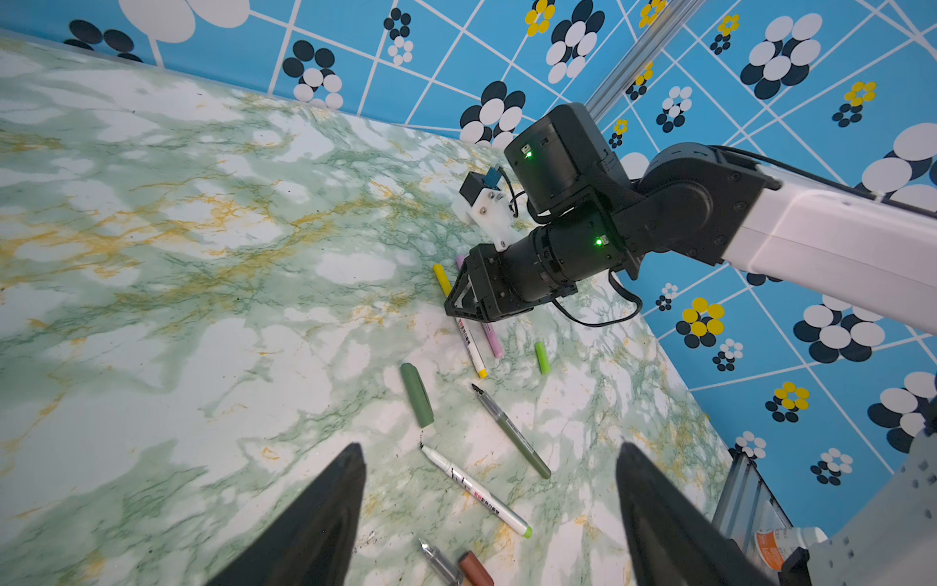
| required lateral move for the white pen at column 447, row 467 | left |
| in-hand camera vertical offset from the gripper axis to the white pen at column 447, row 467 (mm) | 190 down |
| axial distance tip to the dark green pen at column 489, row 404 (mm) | 196 |
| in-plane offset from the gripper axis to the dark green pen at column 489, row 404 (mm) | 4 right; 192 down |
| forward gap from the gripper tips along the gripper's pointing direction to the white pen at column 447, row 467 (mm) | 128 |
